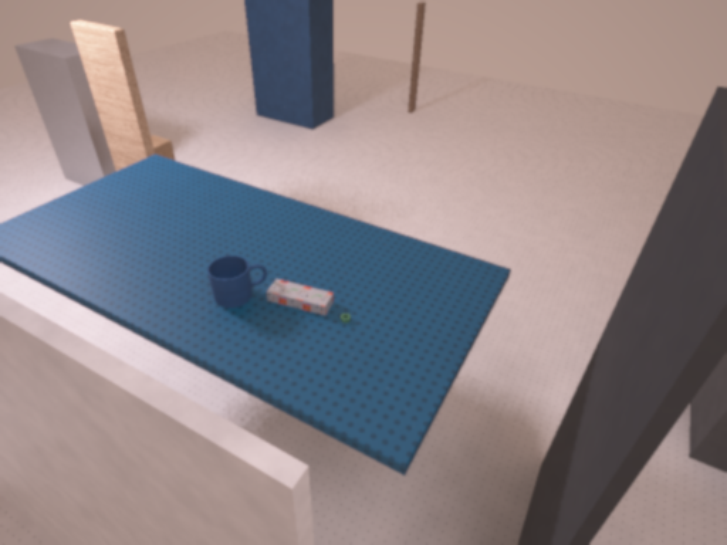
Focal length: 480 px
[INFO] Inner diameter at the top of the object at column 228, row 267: 8.3 cm
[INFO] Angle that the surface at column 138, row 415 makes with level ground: 90°
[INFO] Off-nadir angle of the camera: 52°
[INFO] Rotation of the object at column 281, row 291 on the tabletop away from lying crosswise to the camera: 19°
